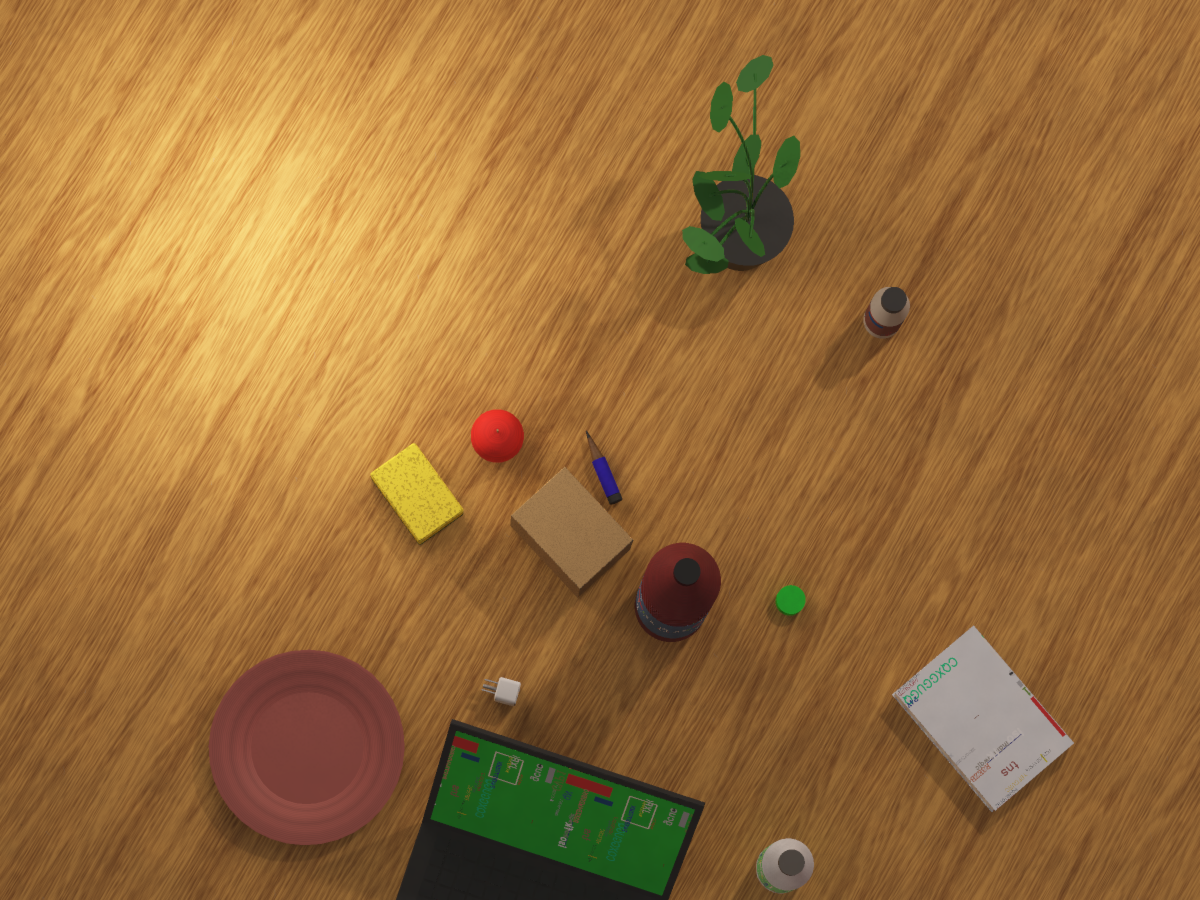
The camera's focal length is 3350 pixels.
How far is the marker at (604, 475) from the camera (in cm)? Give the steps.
Actual size ≈ 9.5 cm
Endpoints: (586, 431), (616, 502)
Size in pixels = √((616 - 586)² + (502 - 431)²) = 77 px
Distance from the camera = focal length × actual size / size in pixels = 3350 × 9.5 / 77 = 413.3 cm
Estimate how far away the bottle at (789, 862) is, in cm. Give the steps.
Actual size ≈ 6.8 cm
Endpoints: (760, 880), (809, 851)
Size in pixels = √((809 - 760)² + (880 - 851)²) = 57 px
Distance from the camera = focal length × actual size / size in pixels = 3350 × 6.8 / 57 = 399.6 cm
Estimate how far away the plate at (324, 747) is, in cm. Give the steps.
Actual size ≈ 23.3 cm
Endpoints: (209, 747), (404, 747)
Size in pixels = 404 - 209 = 195 px
Distance from the camera = focal length × actual size / size in pixels = 3350 × 23.3 / 195 = 400.3 cm
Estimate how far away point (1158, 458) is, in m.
4.13
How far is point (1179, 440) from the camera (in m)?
4.13
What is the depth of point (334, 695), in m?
4.03
